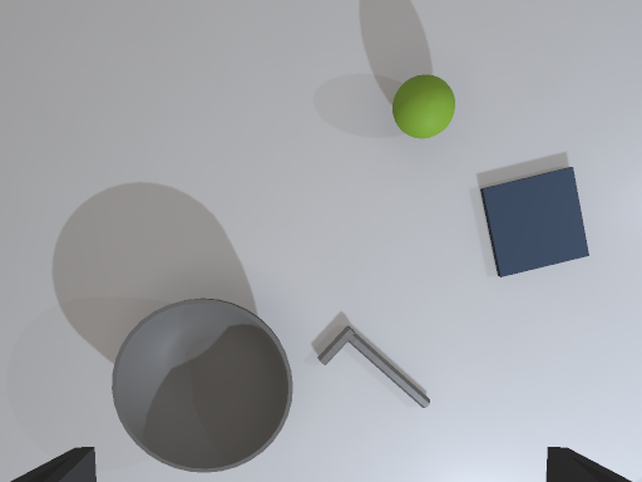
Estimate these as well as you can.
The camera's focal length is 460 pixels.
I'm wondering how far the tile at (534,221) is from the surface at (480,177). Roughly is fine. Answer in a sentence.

A string stretched from the surface at (480,177) to the tile at (534,221) would measure 52 millimetres.

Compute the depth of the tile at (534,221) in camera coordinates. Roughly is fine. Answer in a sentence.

The scene depth at the tile at (534,221) is 346 millimetres.

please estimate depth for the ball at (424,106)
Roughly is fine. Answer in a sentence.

The ball at (424,106) is at a depth of 301 millimetres.

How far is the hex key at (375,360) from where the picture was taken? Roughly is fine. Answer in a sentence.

In camera coordinates, the hex key at (375,360) has a depth of 354 millimetres.

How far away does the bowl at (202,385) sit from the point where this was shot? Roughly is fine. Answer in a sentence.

From the viewpoint of this photo, the bowl at (202,385) is 358 millimetres away.

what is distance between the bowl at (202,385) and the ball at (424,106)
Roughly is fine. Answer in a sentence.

The Euclidean distance from the bowl at (202,385) to the ball at (424,106) measures 263 millimetres.

